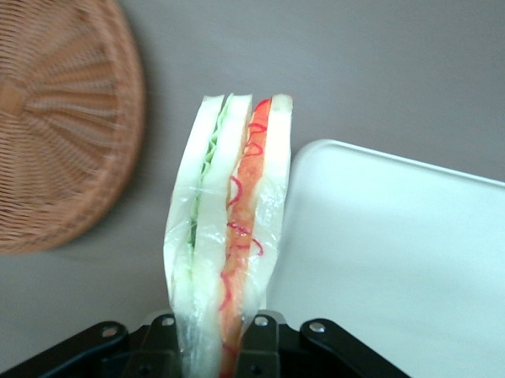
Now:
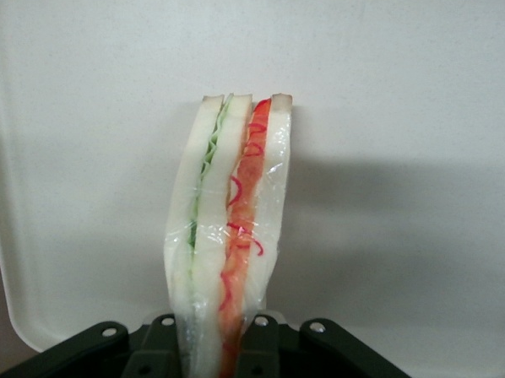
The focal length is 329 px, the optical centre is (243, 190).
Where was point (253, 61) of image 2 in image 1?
[460, 221]
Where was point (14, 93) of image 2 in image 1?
[306, 205]
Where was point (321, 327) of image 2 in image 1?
on the gripper
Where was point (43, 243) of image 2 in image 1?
[284, 297]
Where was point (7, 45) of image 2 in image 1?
[314, 179]
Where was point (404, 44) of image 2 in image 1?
out of view
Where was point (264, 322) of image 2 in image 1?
on the gripper
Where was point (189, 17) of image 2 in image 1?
[430, 190]
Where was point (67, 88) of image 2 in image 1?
[341, 210]
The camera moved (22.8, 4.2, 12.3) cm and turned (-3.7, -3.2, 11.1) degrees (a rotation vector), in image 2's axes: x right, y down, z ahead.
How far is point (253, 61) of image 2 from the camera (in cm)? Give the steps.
Same point in image 1: (460, 221)
Lens distortion: small
Without the rotation = (460, 221) rotated by (3.7, 3.2, -11.1) degrees = (487, 155)
Parallax in x = 487 - 253 = 234 px
Pixels from centre = 487 - 243 = 244 px
Depth = (focal length · move right - pixels from centre · move ahead) / parallax = (329 · 22.8 - 244 · 12.3) / 234 = (7501.2 - 3001.2) / 234 = 4500 / 234 = 19.2 cm
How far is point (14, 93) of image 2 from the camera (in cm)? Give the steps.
Same point in image 1: (306, 205)
Lens distortion: small
Without the rotation = (306, 205) rotated by (3.7, 3.2, -11.1) degrees = (325, 170)
Parallax in x = 325 - 14 = 311 px
Pixels from centre = 325 - 243 = 82 px
Depth = (focal length · move right - pixels from centre · move ahead) / parallax = (329 · 22.8 - 82 · 12.3) / 311 = (7501.2 - 1008.6) / 311 = 6492.6 / 311 = 20.9 cm
